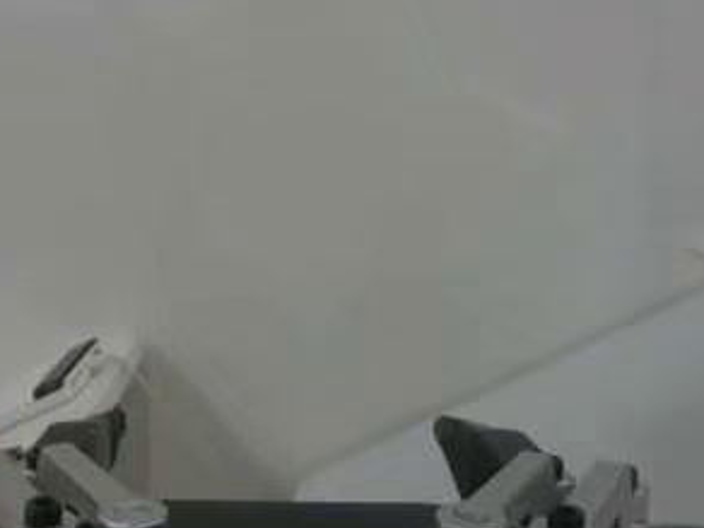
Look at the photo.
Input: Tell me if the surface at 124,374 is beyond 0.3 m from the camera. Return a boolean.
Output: True
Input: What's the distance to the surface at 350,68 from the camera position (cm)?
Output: 66.4 cm.
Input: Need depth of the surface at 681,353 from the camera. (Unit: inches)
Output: 25.8 in.
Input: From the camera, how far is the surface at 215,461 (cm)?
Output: 77.8 cm.
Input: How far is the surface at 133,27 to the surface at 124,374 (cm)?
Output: 30.3 cm.
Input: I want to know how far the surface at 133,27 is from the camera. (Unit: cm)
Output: 65.8 cm.
